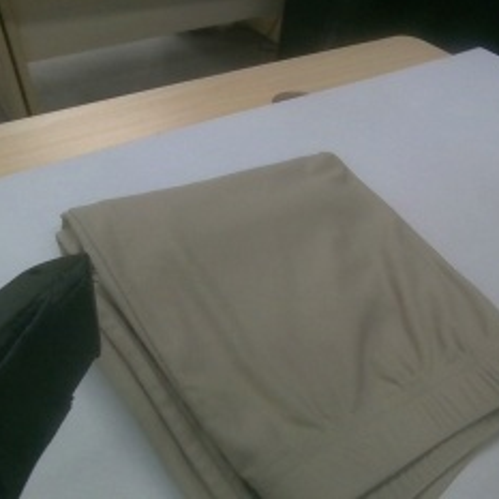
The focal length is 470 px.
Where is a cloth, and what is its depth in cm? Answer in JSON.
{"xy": [290, 315], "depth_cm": 21.6}
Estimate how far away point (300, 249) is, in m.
0.246
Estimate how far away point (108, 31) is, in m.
1.380
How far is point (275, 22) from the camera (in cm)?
195.8
